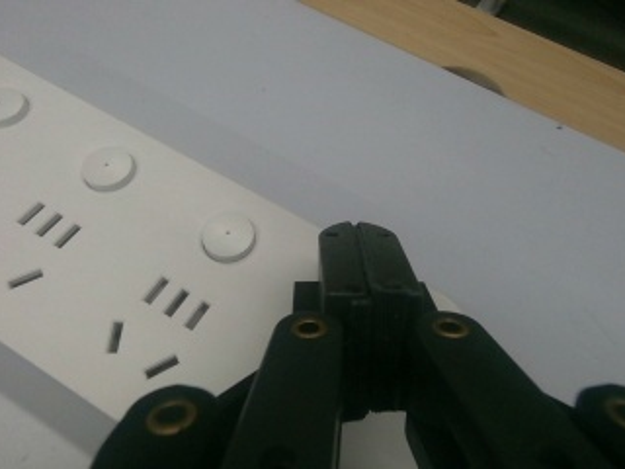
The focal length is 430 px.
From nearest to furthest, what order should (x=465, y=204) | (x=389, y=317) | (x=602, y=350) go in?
(x=389, y=317) → (x=602, y=350) → (x=465, y=204)

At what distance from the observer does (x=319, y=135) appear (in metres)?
0.18

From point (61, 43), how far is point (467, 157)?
186 mm

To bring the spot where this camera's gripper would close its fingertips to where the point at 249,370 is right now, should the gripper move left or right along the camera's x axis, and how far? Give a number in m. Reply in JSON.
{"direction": "left", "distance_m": 0.022}

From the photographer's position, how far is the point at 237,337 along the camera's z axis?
0.331ft

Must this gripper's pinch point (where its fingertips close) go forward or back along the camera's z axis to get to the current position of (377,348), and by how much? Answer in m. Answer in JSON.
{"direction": "back", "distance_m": 0.037}

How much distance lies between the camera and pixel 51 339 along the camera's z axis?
0.316 feet

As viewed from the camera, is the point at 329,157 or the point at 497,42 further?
the point at 497,42

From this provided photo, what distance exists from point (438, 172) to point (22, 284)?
148 millimetres

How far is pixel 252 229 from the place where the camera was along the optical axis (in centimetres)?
11.5

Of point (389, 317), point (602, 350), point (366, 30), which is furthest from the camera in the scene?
point (366, 30)

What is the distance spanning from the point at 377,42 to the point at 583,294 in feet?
0.48

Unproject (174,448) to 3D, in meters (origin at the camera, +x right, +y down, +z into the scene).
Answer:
(-0.017, 0.026, 0.051)

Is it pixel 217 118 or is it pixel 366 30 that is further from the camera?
pixel 366 30

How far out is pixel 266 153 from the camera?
0.558 feet

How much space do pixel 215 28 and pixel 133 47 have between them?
40 millimetres

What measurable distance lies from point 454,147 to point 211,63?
115 mm

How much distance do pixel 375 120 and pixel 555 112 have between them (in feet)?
0.38

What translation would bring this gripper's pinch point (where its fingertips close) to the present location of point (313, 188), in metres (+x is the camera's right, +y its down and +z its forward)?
(-0.007, -0.024, 0.052)

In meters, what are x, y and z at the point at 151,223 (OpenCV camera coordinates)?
(-0.043, -0.003, 0.114)

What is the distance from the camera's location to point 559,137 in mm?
195

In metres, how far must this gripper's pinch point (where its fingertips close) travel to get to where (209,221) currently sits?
0.04

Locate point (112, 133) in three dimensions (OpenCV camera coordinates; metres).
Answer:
(-0.060, -0.030, 0.127)

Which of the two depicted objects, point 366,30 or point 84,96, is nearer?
point 84,96

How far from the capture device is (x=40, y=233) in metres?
0.11

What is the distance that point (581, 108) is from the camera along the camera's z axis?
0.778 ft

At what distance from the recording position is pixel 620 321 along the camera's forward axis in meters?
0.15
